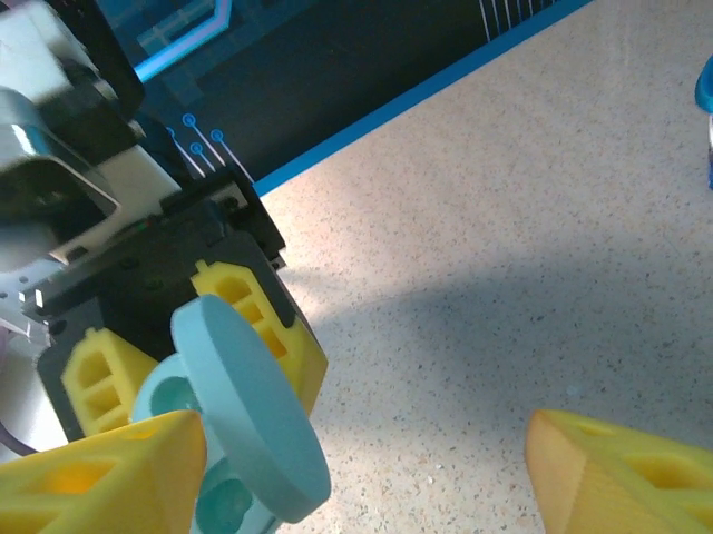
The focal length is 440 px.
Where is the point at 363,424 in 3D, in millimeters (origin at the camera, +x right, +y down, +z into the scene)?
(5, 126, 359)

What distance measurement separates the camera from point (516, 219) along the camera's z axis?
42.5 centimetres

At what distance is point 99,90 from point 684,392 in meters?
0.349

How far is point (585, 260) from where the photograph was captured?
0.366 metres

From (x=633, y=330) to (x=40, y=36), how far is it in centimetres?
36.5

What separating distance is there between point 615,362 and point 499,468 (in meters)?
0.112

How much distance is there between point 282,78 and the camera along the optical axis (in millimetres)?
621

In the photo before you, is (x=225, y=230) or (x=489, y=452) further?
(x=489, y=452)

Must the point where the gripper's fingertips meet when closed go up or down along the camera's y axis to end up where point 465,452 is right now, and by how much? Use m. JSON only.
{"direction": "down", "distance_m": 0.096}

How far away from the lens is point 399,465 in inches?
12.84

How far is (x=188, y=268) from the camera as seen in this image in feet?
0.497

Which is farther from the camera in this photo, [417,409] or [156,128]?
[417,409]

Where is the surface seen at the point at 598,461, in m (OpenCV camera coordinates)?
(0.037, 0.030, 0.067)

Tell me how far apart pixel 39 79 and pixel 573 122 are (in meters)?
0.494

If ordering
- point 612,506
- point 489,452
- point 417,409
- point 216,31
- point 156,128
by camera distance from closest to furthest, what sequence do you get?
point 612,506 → point 156,128 → point 489,452 → point 417,409 → point 216,31

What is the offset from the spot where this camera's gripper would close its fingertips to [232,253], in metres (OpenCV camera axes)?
(-0.045, -0.041, 0.058)

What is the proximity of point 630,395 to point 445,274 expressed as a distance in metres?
0.182

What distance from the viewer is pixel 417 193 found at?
0.510 m

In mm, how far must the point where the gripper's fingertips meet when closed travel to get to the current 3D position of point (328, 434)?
294

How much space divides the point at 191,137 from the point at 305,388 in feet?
1.940

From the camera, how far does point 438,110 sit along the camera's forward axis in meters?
0.598

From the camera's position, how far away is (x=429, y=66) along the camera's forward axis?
2.207ft

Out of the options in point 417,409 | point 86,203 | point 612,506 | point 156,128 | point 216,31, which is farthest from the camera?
point 216,31

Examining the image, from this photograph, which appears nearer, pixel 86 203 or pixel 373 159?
pixel 86 203

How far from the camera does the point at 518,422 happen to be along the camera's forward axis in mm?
311

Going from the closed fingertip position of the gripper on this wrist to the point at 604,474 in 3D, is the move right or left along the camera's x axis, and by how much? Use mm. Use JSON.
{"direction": "right", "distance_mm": 36}

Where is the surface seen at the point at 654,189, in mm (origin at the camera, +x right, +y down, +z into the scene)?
(261, -72, 380)
